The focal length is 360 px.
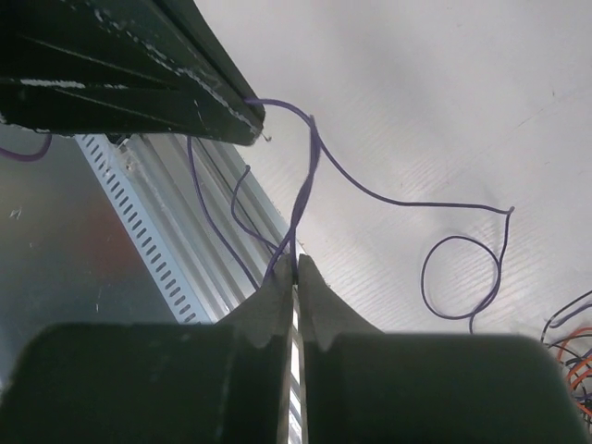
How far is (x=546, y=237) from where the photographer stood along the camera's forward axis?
10.22 inches

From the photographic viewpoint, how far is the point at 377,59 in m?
0.299

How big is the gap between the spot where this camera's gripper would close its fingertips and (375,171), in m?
0.180

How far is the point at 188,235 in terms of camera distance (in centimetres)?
37.6

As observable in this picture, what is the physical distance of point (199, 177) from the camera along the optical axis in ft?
1.214

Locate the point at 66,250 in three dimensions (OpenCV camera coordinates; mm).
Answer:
(-289, 29, 448)

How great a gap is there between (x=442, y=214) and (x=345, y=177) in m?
0.085

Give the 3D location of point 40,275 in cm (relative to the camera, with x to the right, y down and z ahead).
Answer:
(-33.7, 6.3, 46.9)

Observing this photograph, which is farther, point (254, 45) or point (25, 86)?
point (254, 45)

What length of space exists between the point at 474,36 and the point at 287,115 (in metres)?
0.162

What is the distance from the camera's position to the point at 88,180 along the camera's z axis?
0.429 m

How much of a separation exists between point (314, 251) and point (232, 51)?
0.210 m

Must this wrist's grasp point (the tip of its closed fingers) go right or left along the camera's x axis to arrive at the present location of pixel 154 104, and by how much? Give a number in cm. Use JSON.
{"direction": "left", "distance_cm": 4.5}

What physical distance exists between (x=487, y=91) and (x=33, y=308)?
57.6cm

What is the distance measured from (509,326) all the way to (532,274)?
0.142 ft

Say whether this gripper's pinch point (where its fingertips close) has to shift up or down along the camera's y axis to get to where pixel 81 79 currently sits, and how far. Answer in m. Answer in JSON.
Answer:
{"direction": "up", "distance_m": 0.061}

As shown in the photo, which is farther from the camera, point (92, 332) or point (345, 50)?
point (345, 50)

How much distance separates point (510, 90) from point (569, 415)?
296 millimetres

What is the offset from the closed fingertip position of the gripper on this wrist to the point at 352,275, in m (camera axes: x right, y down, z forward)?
(0.050, 0.024, 0.165)

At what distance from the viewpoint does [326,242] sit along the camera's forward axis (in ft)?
1.059

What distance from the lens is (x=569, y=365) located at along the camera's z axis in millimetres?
257

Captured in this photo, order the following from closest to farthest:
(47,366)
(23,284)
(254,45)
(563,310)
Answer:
(47,366) → (563,310) → (254,45) → (23,284)

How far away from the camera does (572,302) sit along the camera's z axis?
0.255m

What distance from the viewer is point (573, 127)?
0.823ft

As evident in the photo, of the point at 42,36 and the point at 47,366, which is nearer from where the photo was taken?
the point at 47,366

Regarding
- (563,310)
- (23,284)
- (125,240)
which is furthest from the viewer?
(23,284)

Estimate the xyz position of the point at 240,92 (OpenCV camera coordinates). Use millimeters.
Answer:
(-19, -45, 122)
